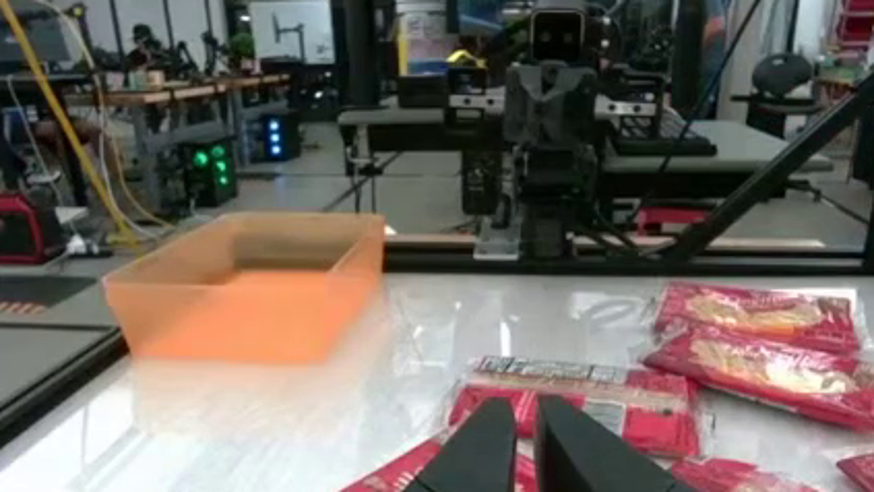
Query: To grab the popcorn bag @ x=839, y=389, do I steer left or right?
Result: Right
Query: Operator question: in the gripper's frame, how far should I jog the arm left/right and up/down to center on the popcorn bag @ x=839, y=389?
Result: 0.248 metres to the right and 0.145 metres down
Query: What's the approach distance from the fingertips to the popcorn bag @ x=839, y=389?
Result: Approx. 0.317 metres
